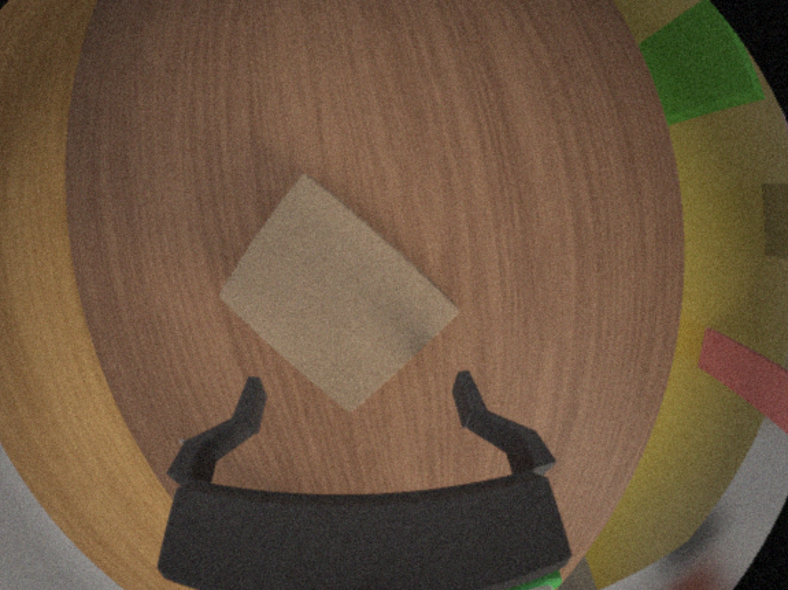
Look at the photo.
**what is distance of the box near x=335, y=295 to the camera
(Unit: mm)**
139

**The box right of the gripper?**
No.

**How far to the left or right of where the gripper is pointing is pixel x=111, y=281, in mm? Use signs: + is right.**
-221

**How far left or right of the fingertips is pixel x=377, y=37, in mm? Count right as positive.**
13

**Side of pixel x=500, y=100 with respect to the end effector: left or right?**
right

